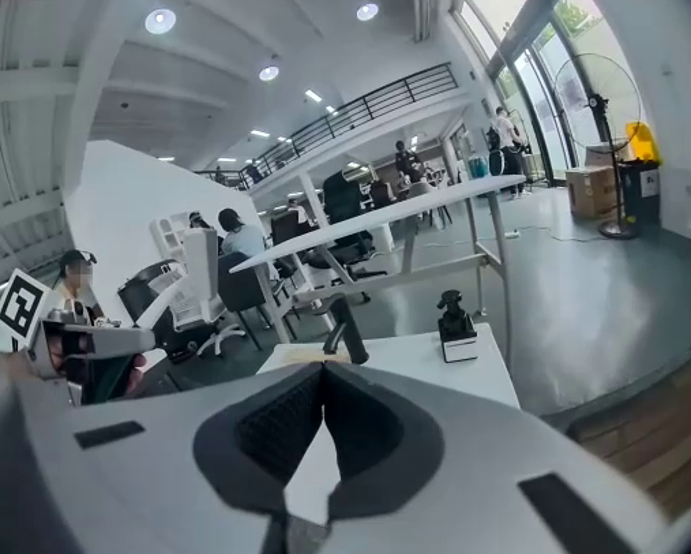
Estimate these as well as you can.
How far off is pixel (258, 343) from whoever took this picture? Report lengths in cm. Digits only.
153.5
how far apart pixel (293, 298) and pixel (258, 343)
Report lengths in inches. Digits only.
27.7
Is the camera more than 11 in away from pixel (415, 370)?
Yes.
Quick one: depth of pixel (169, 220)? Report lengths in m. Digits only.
2.634
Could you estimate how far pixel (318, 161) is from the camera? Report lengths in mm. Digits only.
5331
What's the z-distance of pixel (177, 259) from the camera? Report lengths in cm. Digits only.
271.5
